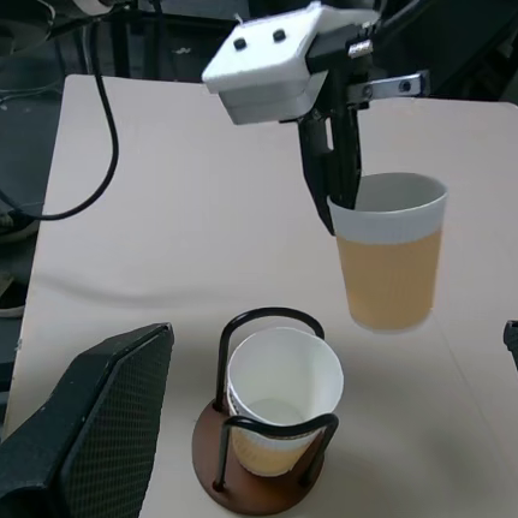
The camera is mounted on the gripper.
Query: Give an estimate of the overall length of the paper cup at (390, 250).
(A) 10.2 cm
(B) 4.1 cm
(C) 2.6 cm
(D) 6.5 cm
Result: (A)
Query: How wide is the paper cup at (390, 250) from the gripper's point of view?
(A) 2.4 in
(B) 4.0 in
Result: (A)
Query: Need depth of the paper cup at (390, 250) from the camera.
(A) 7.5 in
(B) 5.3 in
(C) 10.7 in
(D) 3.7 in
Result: (C)
